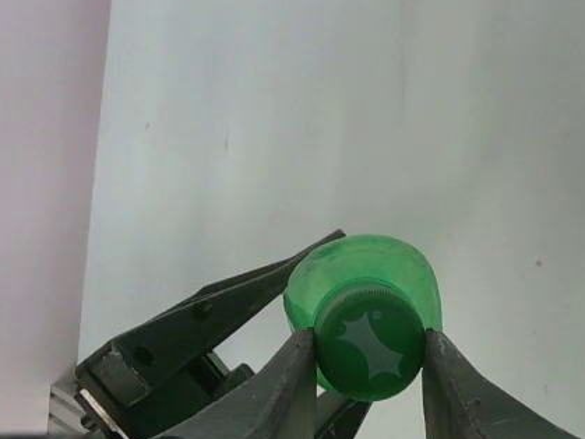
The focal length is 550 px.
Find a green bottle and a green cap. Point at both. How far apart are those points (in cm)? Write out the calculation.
Green bottle: pixel (363, 291), depth ≈ 15.1 cm
Green cap: pixel (370, 330), depth ≈ 14.8 cm
Offset in the image plane ≈ 1.1 cm
Depth offset = 15.1 − 14.8 = 0.3 cm
Distance = √(offset in the image plane² + depth offset²) = √(1.1² + 0.3²) = 1.1 cm
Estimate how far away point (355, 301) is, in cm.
14.9
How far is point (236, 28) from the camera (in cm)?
54.7
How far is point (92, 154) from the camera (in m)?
0.743
